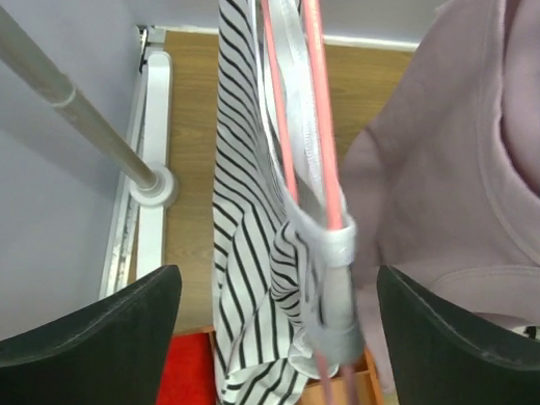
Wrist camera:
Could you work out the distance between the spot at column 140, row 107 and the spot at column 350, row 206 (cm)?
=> 32.5 centimetres.
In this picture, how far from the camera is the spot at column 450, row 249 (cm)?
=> 26.9 centimetres.
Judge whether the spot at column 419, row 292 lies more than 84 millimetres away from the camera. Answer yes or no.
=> Yes.
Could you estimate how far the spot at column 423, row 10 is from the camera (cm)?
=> 53.3 centimetres.
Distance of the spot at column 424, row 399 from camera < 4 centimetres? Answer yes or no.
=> No.
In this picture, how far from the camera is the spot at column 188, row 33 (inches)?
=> 23.8 inches.
